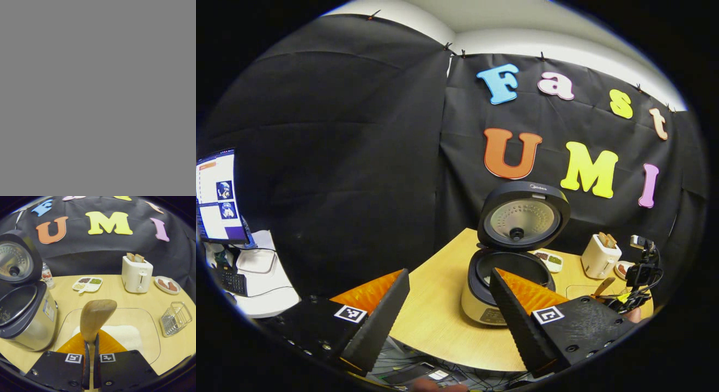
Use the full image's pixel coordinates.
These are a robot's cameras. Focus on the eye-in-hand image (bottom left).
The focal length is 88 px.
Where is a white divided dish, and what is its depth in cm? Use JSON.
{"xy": [87, 283], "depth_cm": 51.9}
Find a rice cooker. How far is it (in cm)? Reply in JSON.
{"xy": [24, 316], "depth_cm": 14.2}
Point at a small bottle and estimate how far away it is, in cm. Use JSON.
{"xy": [47, 276], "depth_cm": 47.0}
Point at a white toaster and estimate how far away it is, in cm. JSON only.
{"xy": [136, 274], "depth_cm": 33.3}
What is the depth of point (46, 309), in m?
0.213
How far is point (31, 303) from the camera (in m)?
0.173
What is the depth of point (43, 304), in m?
0.201
